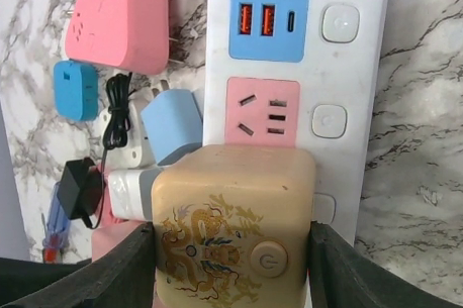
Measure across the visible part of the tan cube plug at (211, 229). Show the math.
Real size ≈ 5.4 cm
Edges: (153, 225), (307, 238)
Size in the image = sqrt((307 - 153)^2 + (238 - 225)^2) = 155 px
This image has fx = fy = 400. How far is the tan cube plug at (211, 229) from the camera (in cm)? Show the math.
Distance = focal length * real size / size in the image = 400 * 5.4 / 155 = 13.9 cm
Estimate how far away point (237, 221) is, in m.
0.132
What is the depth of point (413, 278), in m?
0.199
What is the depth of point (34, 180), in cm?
54.2
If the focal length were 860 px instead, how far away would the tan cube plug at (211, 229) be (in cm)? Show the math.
Distance = focal length * real size / size in the image = 860 * 5.4 / 155 = 30.0 cm
